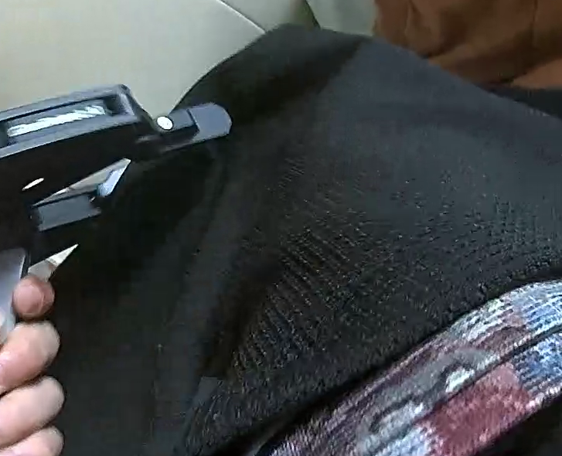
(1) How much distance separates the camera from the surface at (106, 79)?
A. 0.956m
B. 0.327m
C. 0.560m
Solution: C. 0.560m
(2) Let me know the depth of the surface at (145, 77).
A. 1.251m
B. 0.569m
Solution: B. 0.569m
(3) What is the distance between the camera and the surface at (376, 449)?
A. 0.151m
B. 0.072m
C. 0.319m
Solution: B. 0.072m
